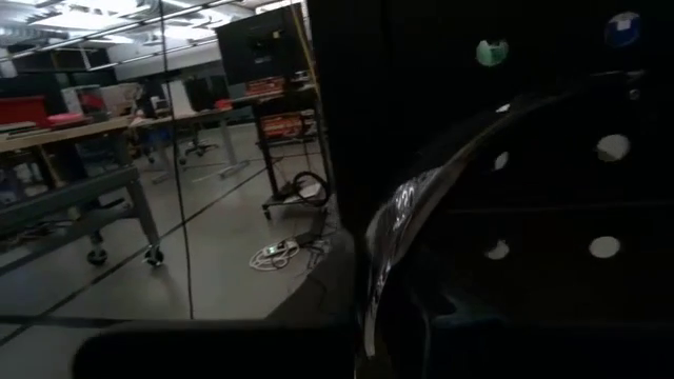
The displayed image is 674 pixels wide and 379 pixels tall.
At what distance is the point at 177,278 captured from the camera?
81.56 inches

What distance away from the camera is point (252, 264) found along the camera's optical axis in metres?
2.029

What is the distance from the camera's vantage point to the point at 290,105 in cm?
261.9

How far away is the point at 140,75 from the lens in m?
4.699

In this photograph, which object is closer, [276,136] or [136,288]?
[136,288]

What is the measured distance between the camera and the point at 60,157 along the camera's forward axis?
103.84 inches

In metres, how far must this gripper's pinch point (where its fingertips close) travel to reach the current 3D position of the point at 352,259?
0.025

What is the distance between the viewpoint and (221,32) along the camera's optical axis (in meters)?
2.431

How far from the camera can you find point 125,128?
2.307 m

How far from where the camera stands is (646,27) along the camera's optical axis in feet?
0.279

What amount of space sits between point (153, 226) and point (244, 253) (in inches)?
29.25

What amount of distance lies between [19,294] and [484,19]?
10.171 feet

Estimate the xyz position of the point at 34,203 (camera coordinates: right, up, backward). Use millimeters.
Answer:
(-1542, -58, -1703)

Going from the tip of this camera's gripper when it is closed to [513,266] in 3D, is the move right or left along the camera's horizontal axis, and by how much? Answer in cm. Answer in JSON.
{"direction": "right", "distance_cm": 4.8}

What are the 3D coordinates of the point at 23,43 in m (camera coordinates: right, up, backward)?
(-3.862, 1.820, -4.136)

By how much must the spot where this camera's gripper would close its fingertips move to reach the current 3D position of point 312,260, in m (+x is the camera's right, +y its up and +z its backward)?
(-0.164, -0.368, -1.829)

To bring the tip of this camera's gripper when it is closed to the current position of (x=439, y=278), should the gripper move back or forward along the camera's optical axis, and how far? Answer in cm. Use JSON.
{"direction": "back", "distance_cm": 3.5}

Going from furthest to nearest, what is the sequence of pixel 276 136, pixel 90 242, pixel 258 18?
pixel 276 136 > pixel 90 242 > pixel 258 18

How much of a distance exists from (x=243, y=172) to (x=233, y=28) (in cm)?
184.0

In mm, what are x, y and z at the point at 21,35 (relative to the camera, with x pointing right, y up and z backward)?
(-3873, 1916, -4123)

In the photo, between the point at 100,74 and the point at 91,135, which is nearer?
the point at 91,135

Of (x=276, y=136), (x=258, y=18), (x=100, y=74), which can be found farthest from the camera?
(x=100, y=74)

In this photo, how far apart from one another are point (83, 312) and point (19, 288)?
2.752 ft

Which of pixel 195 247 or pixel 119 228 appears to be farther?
pixel 119 228

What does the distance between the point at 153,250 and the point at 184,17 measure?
3287mm

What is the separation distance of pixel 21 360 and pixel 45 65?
13.899ft

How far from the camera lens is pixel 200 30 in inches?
169.75
